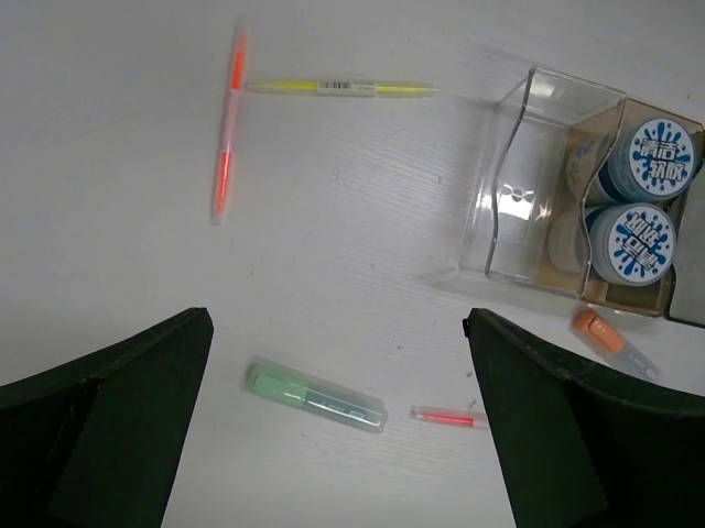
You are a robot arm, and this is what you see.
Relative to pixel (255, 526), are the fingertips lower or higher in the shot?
higher

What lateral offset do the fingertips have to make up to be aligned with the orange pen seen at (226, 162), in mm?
93 mm left

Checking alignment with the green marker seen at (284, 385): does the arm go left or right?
left

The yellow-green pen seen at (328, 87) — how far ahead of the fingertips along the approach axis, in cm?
24.8 cm

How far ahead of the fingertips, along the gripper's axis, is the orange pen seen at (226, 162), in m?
0.191 m

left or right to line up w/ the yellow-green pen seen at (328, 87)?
left

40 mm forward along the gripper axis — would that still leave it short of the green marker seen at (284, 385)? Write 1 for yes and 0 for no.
1

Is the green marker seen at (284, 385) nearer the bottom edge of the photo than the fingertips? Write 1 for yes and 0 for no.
1

